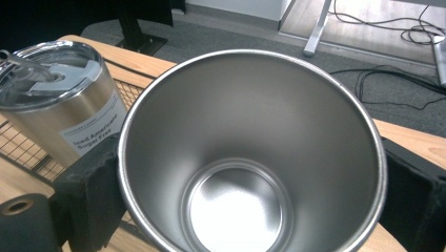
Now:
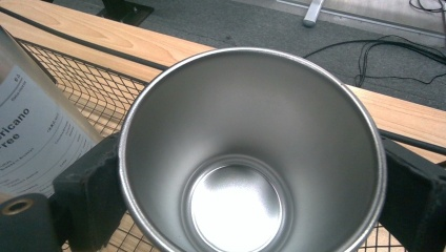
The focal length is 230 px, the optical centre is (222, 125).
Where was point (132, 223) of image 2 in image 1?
hidden
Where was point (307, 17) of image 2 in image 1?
[307, 48]
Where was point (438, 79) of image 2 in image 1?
[430, 105]
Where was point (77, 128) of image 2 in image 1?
hidden
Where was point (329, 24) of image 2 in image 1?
[327, 55]
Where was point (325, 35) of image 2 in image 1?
[324, 64]
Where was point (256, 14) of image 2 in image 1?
[260, 45]
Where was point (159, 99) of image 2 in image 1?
on the gripper
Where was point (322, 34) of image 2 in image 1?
[321, 63]
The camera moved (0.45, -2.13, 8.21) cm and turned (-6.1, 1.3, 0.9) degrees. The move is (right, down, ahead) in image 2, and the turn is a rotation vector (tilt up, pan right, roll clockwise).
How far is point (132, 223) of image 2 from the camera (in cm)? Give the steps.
Same point in image 1: hidden, so can't triangulate
Estimated depth ≈ 20.6 cm
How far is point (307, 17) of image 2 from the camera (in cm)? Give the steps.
Same point in image 1: (307, 48)
Lens distortion: small
Corrected for the turn = (307, 48) rotated by (6.1, -1.3, -0.9) degrees = (303, 19)
Parallax in x = 303 − 307 = -4 px, too small to triangulate
Estimated depth ≈ 132.5 cm
